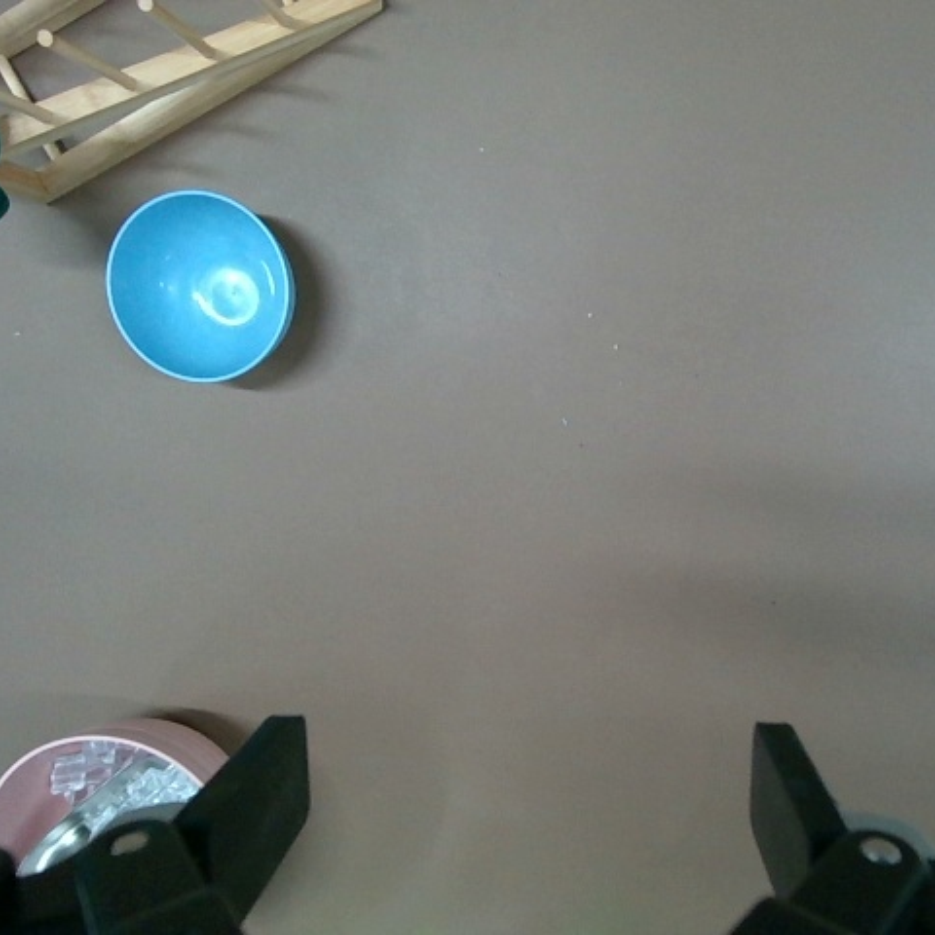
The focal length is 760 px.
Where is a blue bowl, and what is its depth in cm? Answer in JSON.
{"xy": [197, 273], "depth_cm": 57.8}
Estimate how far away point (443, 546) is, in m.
0.623
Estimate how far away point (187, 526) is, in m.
0.625
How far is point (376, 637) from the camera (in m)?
0.636
